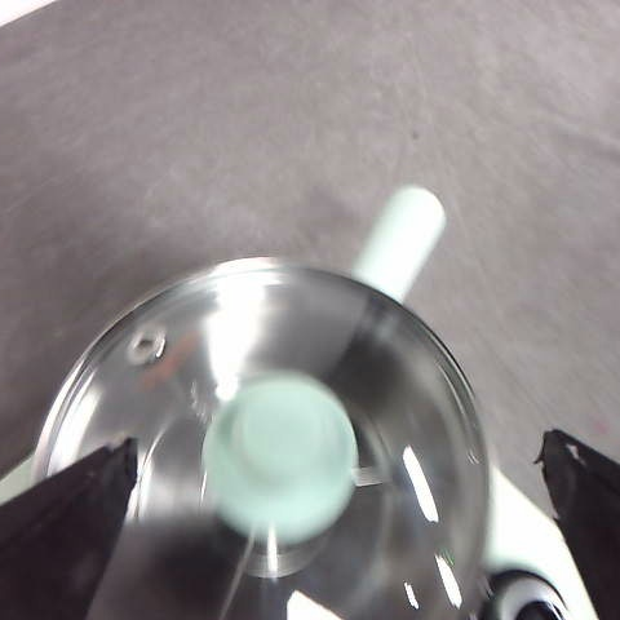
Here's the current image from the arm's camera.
Query: how much do we translate the arm in the plane perpendicular to the gripper's axis to target the knob
A: 1.8 cm left; 2.7 cm up B: 1.8 cm left; 2.7 cm down
Result: B
Query: Would the hand remain short of the knob following a 8.2 cm forward move along its axis?
A: Yes B: No
Result: B
